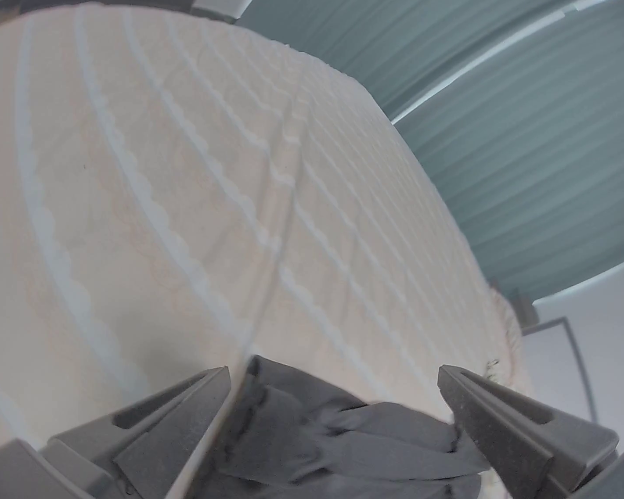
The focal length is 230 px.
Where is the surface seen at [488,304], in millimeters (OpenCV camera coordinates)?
(887, 272, 935)

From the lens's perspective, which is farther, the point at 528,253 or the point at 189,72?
the point at 528,253

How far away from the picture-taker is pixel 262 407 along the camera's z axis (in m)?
0.136

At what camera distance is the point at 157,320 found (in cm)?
13.0

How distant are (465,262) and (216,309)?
41.64 inches

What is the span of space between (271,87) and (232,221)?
32.1cm

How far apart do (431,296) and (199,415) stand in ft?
1.577

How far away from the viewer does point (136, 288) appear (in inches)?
5.08

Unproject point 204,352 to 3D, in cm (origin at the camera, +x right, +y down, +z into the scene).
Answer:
(-7.5, 6.9, 14.1)

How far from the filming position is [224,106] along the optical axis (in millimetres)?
266

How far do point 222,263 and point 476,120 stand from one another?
165.8 centimetres

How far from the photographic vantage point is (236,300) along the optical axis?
17.4 centimetres

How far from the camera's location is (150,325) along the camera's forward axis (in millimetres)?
125

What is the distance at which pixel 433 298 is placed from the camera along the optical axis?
0.450 m

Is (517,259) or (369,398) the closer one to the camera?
(369,398)

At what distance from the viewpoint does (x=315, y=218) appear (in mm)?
289

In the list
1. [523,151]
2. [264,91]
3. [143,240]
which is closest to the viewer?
[143,240]

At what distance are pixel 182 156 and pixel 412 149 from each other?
1.564 metres

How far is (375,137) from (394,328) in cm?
62.3

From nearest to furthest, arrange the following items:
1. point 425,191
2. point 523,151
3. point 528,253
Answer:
point 425,191 → point 523,151 → point 528,253

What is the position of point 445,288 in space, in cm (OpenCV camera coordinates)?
(35.3, 10.2, 53.6)

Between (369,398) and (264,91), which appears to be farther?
(264,91)

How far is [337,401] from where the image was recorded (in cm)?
17.5
